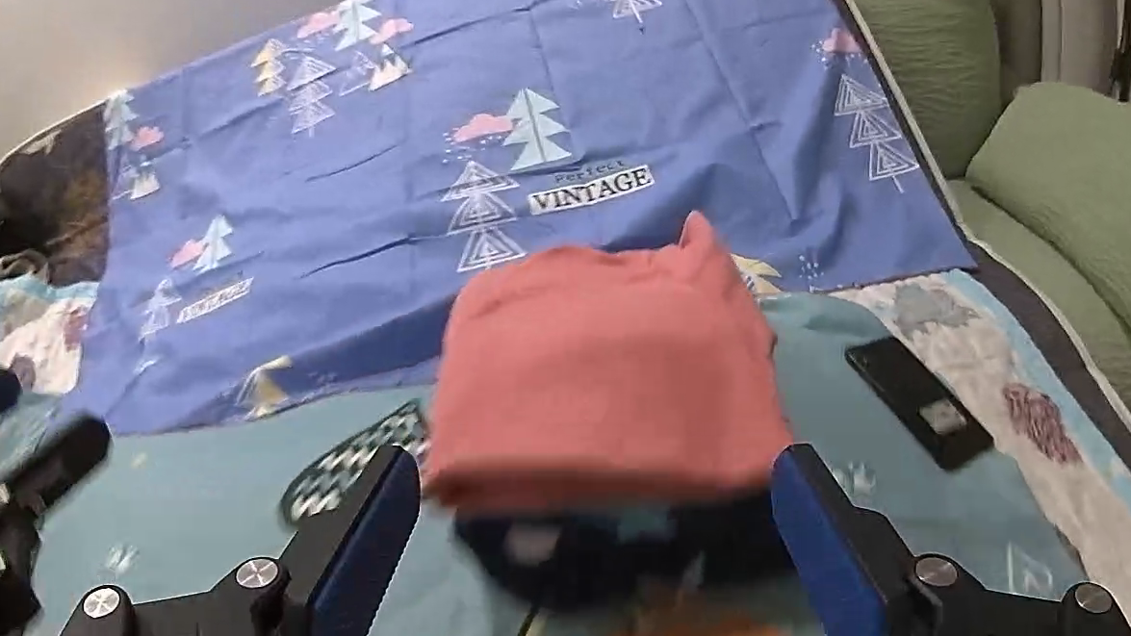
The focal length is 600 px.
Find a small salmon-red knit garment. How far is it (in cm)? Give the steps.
Position in the image: (595, 379)
Edges: (434, 403), (773, 344)
Size in pixels = √((773 - 434)² + (403 - 344)²) = 344 px
True size ≈ 19.0 cm
Distance = focal length · true size / size in pixels = 600 · 19.0 / 344 = 33.1 cm
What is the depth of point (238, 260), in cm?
80.7
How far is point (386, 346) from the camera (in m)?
0.649
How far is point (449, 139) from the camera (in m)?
0.832
